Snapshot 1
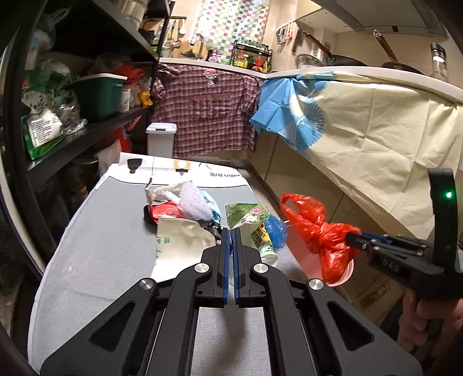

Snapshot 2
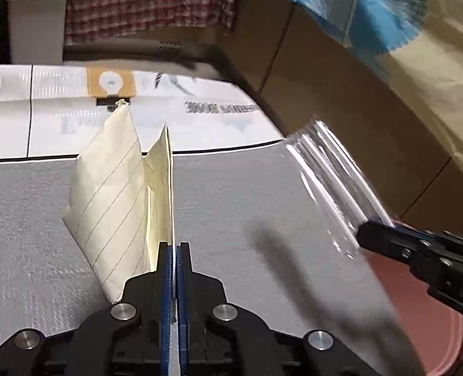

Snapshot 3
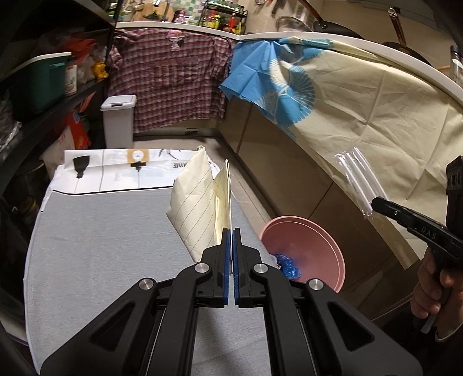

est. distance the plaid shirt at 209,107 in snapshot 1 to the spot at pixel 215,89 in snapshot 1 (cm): 14.1
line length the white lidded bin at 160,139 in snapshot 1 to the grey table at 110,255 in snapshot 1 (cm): 91.1
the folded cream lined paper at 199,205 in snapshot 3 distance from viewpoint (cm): 12.7
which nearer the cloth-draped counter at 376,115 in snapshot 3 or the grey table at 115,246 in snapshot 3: grey table
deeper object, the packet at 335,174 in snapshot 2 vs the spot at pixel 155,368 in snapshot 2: packet at 335,174 in snapshot 2
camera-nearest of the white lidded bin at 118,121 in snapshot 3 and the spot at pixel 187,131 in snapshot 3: white lidded bin at 118,121 in snapshot 3
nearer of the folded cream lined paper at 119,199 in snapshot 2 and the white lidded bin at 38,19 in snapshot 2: folded cream lined paper
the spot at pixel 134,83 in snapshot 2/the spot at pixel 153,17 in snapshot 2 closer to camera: spot at pixel 134,83 in snapshot 2
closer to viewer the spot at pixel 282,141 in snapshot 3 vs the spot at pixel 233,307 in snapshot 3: spot at pixel 233,307 in snapshot 3
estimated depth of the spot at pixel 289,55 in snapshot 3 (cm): 54.2
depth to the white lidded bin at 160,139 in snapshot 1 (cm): 101.5
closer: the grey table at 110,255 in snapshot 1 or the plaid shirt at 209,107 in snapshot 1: grey table
